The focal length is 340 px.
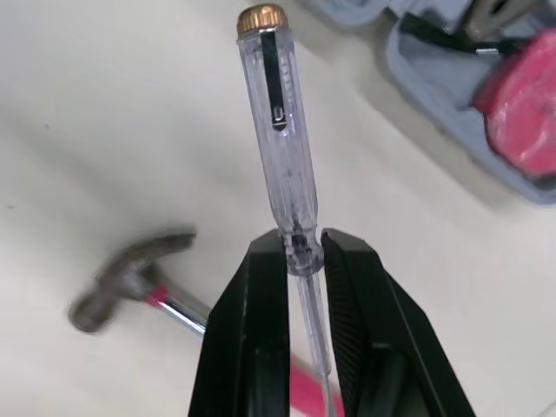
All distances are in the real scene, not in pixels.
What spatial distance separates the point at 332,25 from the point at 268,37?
87mm

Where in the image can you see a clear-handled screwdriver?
(275, 129)

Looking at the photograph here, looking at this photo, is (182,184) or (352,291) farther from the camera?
(182,184)

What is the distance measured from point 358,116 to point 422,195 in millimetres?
52

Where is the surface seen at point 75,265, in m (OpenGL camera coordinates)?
(-0.104, -0.028, -0.172)

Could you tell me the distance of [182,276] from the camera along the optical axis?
6.88 inches

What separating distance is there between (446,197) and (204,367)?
0.151 m

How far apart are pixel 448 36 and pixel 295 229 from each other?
0.371 feet

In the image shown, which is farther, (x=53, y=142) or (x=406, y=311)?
(x=53, y=142)

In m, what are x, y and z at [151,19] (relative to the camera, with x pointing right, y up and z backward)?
(-0.055, 0.082, -0.145)

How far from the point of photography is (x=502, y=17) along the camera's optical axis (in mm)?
135

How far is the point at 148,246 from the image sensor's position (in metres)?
0.165

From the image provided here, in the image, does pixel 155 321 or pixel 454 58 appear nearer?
pixel 454 58

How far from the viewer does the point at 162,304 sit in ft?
0.560

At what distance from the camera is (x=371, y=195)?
16.8 centimetres

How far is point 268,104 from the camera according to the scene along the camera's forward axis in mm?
79

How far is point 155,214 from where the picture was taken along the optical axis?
0.545 feet

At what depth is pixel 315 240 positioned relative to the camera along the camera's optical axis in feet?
0.316
